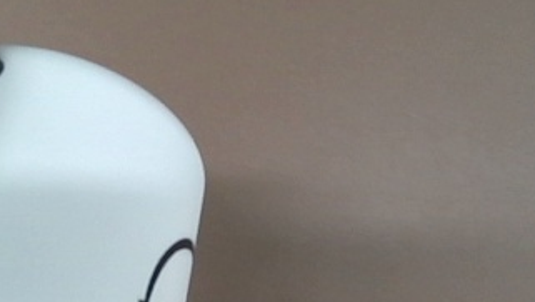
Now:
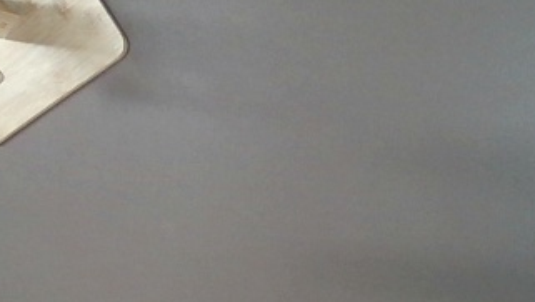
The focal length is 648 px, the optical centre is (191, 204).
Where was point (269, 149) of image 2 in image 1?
hidden
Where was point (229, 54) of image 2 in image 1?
hidden
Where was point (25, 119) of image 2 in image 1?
out of view
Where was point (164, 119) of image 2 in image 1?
out of view
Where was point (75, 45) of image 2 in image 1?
out of view
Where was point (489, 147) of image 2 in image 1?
[310, 216]
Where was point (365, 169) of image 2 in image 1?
hidden
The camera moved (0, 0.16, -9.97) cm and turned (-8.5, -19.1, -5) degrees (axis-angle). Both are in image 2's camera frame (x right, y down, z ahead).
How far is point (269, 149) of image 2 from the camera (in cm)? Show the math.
Match in image 1: hidden, so can't triangulate
Depth by eye ≈ 54.1 cm
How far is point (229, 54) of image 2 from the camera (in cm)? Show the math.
Match in image 1: hidden, so can't triangulate
Depth by eye ≈ 53.5 cm
